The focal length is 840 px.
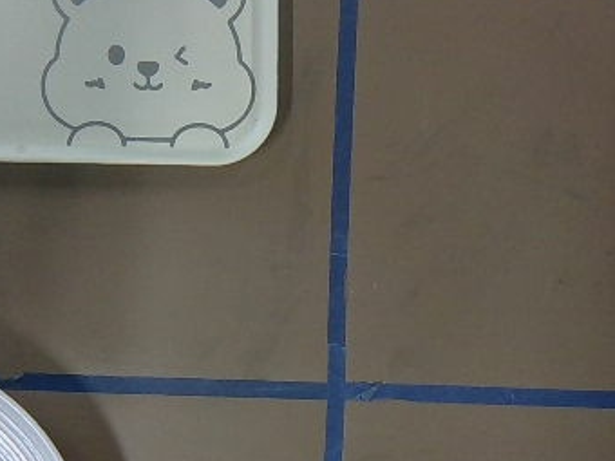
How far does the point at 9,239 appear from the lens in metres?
0.473

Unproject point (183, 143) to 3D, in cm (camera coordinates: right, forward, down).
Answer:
(-6.8, 47.0, -4.7)

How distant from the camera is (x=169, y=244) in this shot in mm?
472

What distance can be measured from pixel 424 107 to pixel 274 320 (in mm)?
145

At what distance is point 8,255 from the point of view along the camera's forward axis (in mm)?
473

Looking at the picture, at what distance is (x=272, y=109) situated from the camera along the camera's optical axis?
1.535 feet

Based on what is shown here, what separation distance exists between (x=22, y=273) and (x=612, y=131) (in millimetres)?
338

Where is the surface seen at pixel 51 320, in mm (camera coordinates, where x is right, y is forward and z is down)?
(-143, 472, 51)

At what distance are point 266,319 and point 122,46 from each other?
0.556 feet

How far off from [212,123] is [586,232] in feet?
0.712

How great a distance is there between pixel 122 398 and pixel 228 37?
0.209m

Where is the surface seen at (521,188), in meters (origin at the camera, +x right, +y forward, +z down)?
(0.120, 0.470, -0.023)

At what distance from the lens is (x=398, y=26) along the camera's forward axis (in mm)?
472

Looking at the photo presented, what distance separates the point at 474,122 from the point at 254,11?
136mm

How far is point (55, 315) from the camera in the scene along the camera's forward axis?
0.472 m

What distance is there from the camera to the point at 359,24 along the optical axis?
472mm

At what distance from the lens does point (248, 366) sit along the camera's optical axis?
470 millimetres

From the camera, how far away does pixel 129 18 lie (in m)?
0.472
